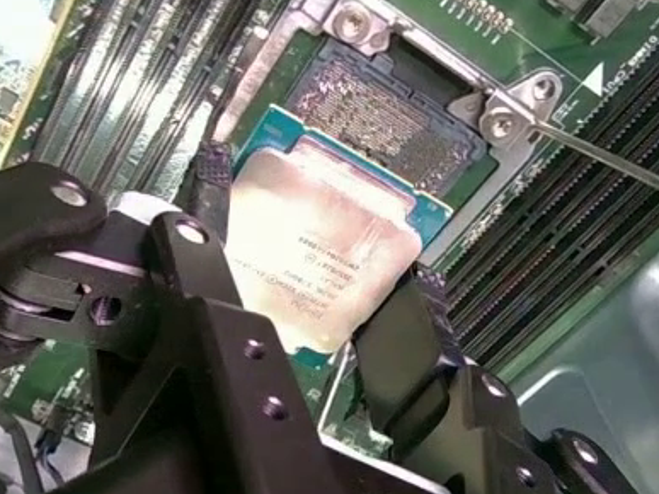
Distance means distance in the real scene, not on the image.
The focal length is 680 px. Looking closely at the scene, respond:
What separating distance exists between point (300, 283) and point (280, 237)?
0.040ft

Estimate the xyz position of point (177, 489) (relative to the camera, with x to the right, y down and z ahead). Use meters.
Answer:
(-0.016, 0.025, 0.067)

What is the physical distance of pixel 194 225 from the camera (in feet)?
0.367

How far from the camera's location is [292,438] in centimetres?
7.3

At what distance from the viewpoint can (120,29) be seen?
16.5cm

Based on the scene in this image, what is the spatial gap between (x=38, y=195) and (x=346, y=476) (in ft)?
0.193

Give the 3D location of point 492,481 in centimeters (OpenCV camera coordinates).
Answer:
(2.1, 3.1, 8.9)

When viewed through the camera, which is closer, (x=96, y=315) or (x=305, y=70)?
(x=96, y=315)

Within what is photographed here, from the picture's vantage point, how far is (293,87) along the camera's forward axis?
17.6cm

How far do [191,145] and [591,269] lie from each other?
121mm

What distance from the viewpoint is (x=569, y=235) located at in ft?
0.662

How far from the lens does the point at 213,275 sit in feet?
0.329

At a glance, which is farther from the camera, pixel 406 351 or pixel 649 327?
pixel 649 327

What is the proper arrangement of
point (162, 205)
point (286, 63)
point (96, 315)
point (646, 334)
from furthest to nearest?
point (646, 334)
point (286, 63)
point (162, 205)
point (96, 315)

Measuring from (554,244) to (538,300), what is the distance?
0.019m

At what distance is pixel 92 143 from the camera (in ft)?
0.586

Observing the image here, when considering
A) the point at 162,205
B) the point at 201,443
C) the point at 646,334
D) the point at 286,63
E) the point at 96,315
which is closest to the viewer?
the point at 201,443

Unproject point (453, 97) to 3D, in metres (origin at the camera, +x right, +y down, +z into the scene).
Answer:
(0.031, -0.038, 0.180)

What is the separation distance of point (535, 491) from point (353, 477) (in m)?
0.026

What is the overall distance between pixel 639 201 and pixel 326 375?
10.6cm

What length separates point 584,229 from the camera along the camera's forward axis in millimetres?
200

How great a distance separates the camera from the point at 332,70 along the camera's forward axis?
6.78 inches

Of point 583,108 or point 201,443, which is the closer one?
point 201,443
